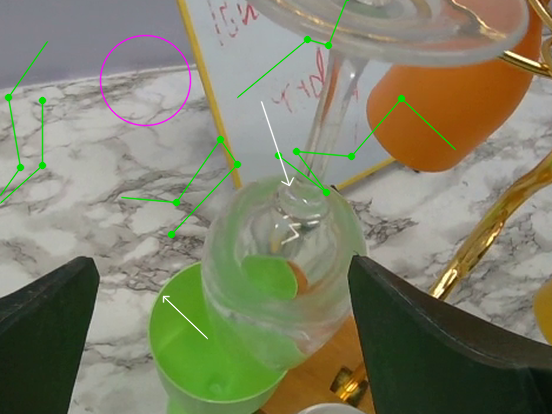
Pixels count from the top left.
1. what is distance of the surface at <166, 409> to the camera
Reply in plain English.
The depth of the surface at <166, 409> is 14.5 inches.
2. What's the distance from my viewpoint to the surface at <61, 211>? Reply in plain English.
Looking through the camera, the surface at <61, 211> is about 18.6 inches away.
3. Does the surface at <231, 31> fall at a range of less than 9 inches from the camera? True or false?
False.
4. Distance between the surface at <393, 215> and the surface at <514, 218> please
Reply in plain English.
Measured in 3D, the distance from the surface at <393, 215> to the surface at <514, 218> is 6.0 inches.
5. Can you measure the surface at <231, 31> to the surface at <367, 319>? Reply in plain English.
The segment joining the surface at <231, 31> and the surface at <367, 319> has a length of 13.9 inches.
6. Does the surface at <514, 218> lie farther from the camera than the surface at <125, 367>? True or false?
True.
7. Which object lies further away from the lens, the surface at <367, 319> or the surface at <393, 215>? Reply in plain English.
Out of the surface at <367, 319> and the surface at <393, 215>, the one further from the camera is the surface at <393, 215>.
